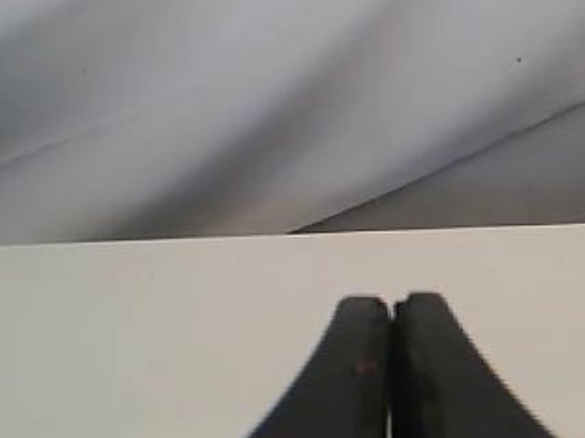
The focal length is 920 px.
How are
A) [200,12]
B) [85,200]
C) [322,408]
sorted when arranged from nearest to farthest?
[322,408]
[200,12]
[85,200]

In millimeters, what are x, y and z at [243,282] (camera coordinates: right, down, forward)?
(-34, 45, 661)

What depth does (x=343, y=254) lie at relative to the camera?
0.690 m

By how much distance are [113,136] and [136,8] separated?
133 mm

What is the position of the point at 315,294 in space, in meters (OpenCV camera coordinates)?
(0.016, 0.051, 0.639)

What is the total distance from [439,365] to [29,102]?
0.897 m

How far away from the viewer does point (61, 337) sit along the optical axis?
2.015ft

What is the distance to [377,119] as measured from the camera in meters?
0.940

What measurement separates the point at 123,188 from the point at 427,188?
0.316m

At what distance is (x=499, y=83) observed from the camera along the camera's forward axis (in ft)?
3.036

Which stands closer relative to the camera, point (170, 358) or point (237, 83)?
point (170, 358)

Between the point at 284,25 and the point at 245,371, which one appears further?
the point at 284,25

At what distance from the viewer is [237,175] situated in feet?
3.168

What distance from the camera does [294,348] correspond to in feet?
1.891

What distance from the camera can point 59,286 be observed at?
68.0 centimetres

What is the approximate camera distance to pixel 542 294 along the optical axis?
0.615m

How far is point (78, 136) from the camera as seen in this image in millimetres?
954

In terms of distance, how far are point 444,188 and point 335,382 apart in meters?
0.894

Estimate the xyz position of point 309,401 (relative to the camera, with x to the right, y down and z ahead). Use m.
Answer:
(0.002, 0.017, 0.091)

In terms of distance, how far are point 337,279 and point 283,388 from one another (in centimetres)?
13.3

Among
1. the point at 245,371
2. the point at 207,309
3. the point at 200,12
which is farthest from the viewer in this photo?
the point at 200,12

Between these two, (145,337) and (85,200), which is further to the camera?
(85,200)

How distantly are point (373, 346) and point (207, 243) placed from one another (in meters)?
0.631
